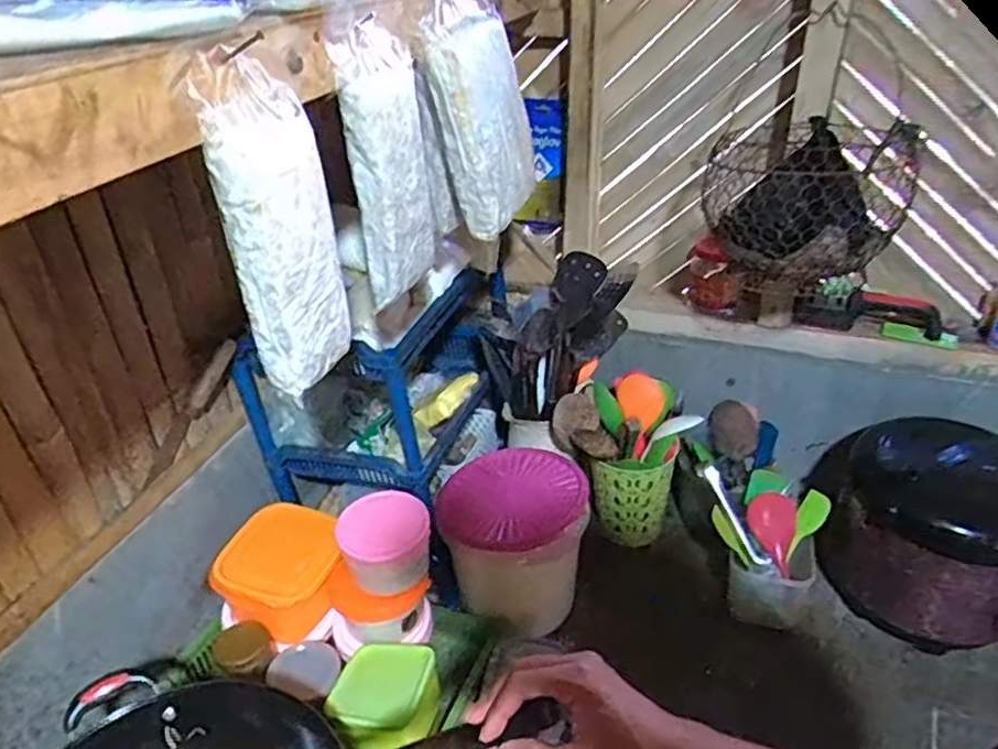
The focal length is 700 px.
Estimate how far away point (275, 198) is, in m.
0.49
